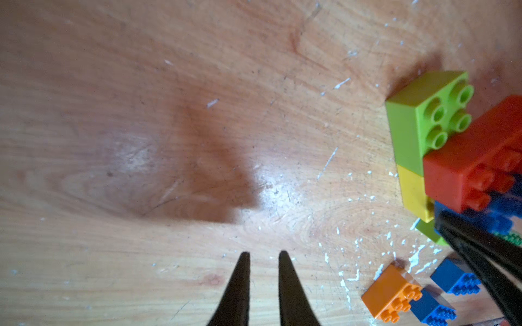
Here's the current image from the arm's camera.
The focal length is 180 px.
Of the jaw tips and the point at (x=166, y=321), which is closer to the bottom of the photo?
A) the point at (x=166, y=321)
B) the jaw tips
A

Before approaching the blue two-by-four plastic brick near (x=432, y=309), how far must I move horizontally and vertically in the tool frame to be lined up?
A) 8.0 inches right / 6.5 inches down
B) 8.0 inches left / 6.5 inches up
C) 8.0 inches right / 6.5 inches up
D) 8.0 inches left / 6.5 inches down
A

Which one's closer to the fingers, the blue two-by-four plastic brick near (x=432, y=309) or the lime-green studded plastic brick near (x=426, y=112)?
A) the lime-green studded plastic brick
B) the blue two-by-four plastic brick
A

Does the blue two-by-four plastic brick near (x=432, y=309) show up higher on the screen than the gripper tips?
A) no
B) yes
A

